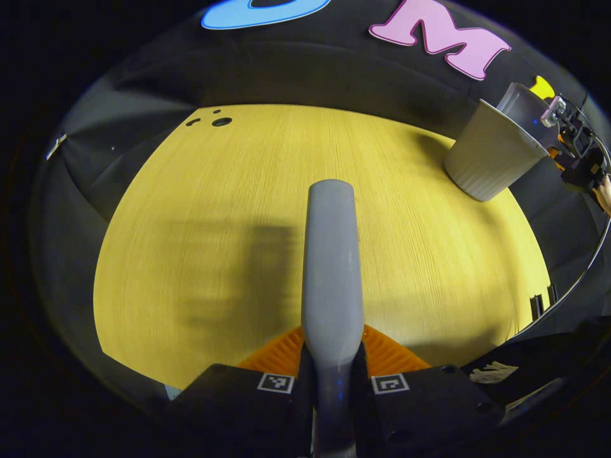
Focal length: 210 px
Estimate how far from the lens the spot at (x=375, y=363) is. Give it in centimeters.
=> Approximately 7 cm
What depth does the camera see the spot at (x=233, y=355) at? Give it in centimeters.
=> Approximately 15 cm
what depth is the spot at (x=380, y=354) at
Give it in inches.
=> Approximately 3 in
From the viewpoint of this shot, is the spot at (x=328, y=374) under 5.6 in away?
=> Yep
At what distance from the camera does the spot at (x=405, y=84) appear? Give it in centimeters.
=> Approximately 30 cm
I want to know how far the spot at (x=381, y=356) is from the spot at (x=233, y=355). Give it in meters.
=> Approximately 0.14 m
